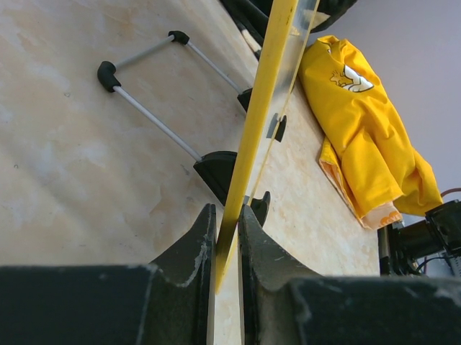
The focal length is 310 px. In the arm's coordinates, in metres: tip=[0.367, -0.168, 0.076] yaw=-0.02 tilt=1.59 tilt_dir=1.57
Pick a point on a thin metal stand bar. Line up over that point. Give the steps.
Thin metal stand bar: at (119, 89)
Where the gripper would land: (152, 259)
Error right in the picture ≈ -0.055 m
Error up in the picture ≈ 0.114 m
Picture right, in the arm's axes = (cos(yaw), sin(yaw)) = (cos(-0.02), sin(-0.02)) = (1.000, -0.020)
Picture up, in the arm's axes = (-sin(yaw), cos(yaw)) = (0.020, 1.000)
Move = error right × picture right + error up × picture up = -0.055 × (1.000, -0.020) + 0.114 × (0.020, 1.000) = (-0.053, 0.115) m
Target = tip + move = (0.367, -0.168) + (-0.053, 0.115) = (0.314, -0.053) m
Distance to move = √((-0.053)² + 0.115²) = 0.127 m
Lined up before moving (within 0.02 m)? 0.127 ≥ 0.02, so no
